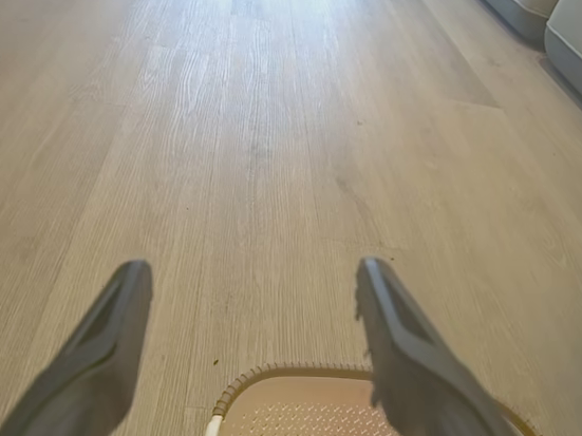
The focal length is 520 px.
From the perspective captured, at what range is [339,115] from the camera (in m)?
1.18

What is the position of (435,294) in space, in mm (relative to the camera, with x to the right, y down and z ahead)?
(219, 116, 799)

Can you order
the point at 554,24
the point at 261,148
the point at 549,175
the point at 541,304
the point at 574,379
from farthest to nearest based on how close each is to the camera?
the point at 554,24
the point at 549,175
the point at 261,148
the point at 541,304
the point at 574,379

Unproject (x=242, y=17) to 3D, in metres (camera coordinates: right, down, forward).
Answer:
(-0.148, -0.596, 1.513)

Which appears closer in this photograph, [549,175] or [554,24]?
[549,175]

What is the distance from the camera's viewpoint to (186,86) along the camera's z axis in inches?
44.51

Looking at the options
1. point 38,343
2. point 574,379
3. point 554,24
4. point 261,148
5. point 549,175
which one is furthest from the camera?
point 554,24

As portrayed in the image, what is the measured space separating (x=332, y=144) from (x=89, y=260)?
0.56 metres

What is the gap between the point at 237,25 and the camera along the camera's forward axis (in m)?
1.46

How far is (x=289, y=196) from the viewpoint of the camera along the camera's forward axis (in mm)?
911

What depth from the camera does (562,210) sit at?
1061 millimetres

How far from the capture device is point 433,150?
3.749ft

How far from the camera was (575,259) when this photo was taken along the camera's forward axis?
94.6 centimetres

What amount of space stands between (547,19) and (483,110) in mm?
663

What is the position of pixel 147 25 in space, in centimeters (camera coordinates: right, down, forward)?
(-38.1, -50.6, 133.0)

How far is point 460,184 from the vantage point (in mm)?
1057

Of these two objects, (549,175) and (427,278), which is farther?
(549,175)

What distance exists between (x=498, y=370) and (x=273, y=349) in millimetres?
312

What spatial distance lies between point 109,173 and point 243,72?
1.671ft

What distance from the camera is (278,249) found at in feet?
2.64

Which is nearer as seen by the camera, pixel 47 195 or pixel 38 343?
pixel 38 343

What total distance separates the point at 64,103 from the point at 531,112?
3.856 ft

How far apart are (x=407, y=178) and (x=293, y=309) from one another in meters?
0.44
